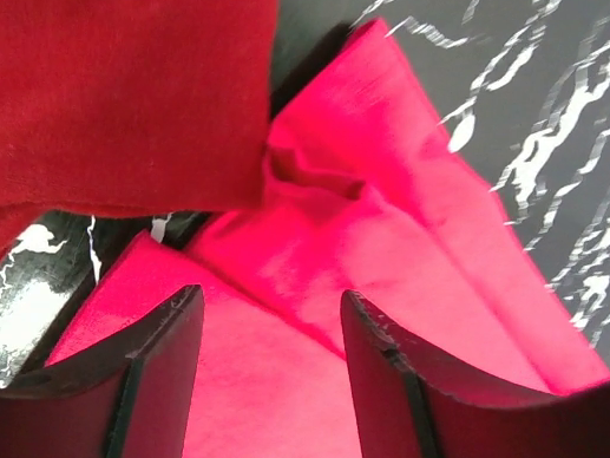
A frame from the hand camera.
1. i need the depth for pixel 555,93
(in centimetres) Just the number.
23.4
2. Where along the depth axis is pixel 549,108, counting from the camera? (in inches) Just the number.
9.3
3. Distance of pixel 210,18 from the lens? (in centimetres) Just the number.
12.3
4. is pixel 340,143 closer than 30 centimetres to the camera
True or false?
True.
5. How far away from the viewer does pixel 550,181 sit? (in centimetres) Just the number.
25.5
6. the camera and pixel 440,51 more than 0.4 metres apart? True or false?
False.
